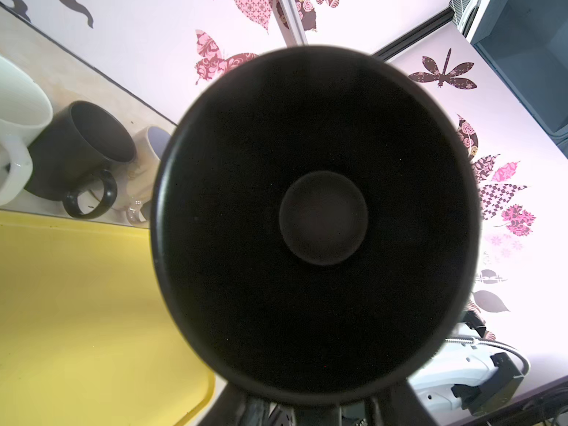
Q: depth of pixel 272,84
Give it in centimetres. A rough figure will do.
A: 8 centimetres
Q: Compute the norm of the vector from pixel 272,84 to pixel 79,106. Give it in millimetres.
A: 352 millimetres
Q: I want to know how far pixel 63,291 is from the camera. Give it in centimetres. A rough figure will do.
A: 31 centimetres
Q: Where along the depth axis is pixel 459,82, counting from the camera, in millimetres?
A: 728 millimetres
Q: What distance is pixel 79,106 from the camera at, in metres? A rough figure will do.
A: 0.32 metres
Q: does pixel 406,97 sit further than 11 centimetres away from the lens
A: Nope
